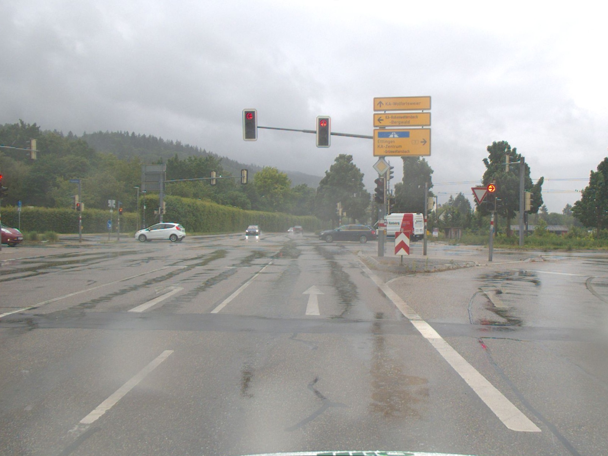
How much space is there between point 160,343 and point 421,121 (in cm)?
2171

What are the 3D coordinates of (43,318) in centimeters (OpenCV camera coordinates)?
(-397, 131, 956)

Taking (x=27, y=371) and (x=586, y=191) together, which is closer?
(x=27, y=371)

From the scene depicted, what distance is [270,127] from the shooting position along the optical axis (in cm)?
2814

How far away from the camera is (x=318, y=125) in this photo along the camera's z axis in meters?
27.8

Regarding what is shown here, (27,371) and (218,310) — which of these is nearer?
(27,371)

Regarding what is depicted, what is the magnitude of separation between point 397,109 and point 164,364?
22.7 metres

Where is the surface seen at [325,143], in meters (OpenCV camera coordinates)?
(0.96, -3.67, 27.92)

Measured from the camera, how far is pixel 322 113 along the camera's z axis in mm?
27690

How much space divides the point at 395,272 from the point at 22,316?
13.0m

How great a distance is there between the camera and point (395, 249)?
2045cm

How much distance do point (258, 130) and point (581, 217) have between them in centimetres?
5745

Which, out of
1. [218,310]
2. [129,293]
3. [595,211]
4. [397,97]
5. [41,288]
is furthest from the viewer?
[595,211]

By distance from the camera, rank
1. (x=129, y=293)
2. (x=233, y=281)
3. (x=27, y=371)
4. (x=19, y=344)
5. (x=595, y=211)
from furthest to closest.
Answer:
(x=595, y=211), (x=233, y=281), (x=129, y=293), (x=19, y=344), (x=27, y=371)

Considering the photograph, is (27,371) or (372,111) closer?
(27,371)

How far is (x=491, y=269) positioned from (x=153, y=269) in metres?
11.6

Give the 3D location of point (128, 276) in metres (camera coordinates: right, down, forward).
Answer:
(-4.69, 1.24, 16.64)

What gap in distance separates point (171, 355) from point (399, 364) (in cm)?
2187

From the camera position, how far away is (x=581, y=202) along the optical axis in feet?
237

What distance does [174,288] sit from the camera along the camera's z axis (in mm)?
13991

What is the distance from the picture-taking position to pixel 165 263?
71.9 ft

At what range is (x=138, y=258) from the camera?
2542cm

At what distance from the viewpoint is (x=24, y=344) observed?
302 inches
